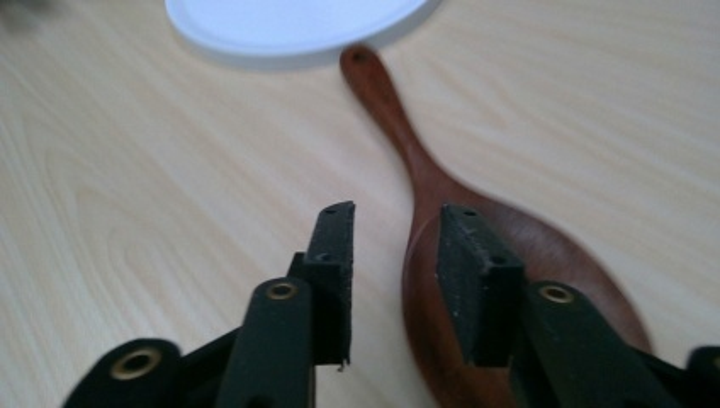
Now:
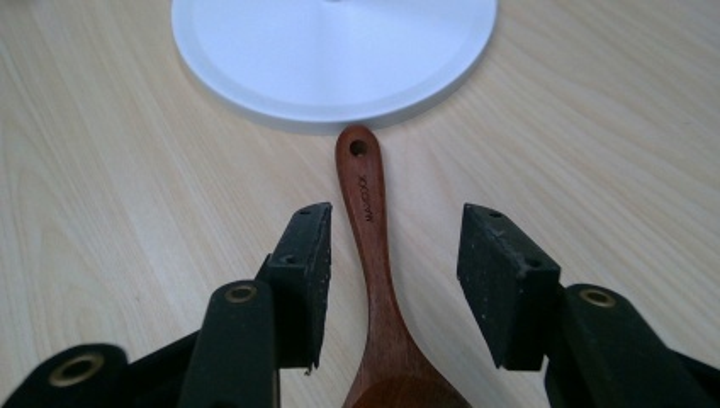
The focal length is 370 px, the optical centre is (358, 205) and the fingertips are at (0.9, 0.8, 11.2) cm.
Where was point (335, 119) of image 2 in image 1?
[330, 44]
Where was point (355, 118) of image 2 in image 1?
[348, 39]
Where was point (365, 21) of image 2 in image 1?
out of view
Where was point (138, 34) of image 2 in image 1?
[137, 34]
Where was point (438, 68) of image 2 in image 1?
out of view
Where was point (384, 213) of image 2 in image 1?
[397, 100]
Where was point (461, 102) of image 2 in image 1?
[443, 17]
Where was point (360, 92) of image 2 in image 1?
[346, 20]
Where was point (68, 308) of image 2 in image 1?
[113, 246]
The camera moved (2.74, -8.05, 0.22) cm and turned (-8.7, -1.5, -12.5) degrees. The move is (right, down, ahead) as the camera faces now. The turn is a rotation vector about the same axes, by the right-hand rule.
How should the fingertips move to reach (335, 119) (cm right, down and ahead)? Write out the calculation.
Match in image 1: (330, 44)
Lens distortion: small
Corrected for the turn = (330, 44) rotated by (8.7, 1.5, 12.5) degrees = (383, -29)
Disparity in y = -29 - 119 = -148 px
Pixels from centre = -29 - 205 = -234 px
Depth = (focal length * move down - pixels from centre * move ahead) / disparity = (370 * (-8.05) - (-234) * 0.22) / (-148) = (-2978.5 - (-51.48)) / (-148) = -2927.02 / (-148) = 19.8 cm
Right of the camera = (x - centre x) * depth / focal length = (335 - 358) * 19.8 / 370 = -1.2 cm
Down from the camera = (y - centre y) * depth / focal length = (119 - 205) * 19.8 / 370 = -4.6 cm
Offset = (right, down, depth) - fingertips = (-1.2, -4.6, 19.8) - (0.9, 0.8, 11.2) = (-2.1, -5.4, 8.6) cm
Would closing now pinch that exact spot? no
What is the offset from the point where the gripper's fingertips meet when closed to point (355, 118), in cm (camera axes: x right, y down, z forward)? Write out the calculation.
Match in image 1: (348, 39)
Lens distortion: small
Corrected for the turn = (348, 39) rotated by (8.7, 1.5, 12.5) degrees = (403, -31)
Disparity in y = -31 - 118 = -149 px
Pixels from centre = -31 - 205 = -236 px
Depth = (focal length * move down - pixels from centre * move ahead) / disparity = (370 * (-8.05) - (-236) * 0.22) / (-149) = (-2978.5 - (-51.92)) / (-149) = -2926.58 / (-149) = 19.6 cm
Right of the camera = (x - centre x) * depth / focal length = (355 - 358) * 19.6 / 370 = -0.2 cm
Down from the camera = (y - centre y) * depth / focal length = (118 - 205) * 19.6 / 370 = -4.6 cm
Offset = (right, down, depth) - fingertips = (-0.2, -4.6, 19.6) - (0.9, 0.8, 11.2) = (-1.1, -5.4, 8.4) cm
Would closing now pinch that exact spot? no
